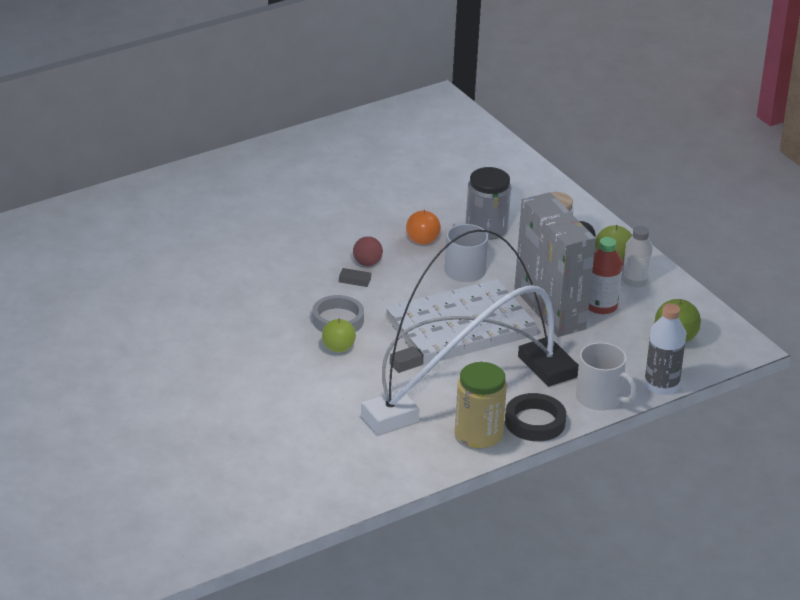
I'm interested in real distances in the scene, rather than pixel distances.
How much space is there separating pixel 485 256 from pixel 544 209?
0.201 metres

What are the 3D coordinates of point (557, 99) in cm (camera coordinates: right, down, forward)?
(41.8, -53.2, 658.7)

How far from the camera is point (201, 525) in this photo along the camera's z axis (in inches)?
160.38

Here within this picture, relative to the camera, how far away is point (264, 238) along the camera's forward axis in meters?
4.762

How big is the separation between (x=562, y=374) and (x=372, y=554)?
845mm

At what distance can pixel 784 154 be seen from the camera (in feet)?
20.986

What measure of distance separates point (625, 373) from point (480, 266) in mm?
455

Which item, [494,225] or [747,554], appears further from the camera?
[747,554]

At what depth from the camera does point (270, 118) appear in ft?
16.587

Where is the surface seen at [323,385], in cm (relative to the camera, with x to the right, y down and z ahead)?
(-13.5, 15.1, 439.3)

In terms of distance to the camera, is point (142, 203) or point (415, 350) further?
point (142, 203)

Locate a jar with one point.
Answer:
(480, 405)

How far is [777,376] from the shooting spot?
5.627 metres

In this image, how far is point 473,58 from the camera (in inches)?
234.22

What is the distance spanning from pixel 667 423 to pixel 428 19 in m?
1.055

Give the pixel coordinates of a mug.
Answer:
(603,377)

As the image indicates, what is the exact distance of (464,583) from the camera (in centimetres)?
501.8

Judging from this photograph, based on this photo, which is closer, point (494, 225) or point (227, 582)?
point (227, 582)

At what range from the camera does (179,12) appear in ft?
22.606
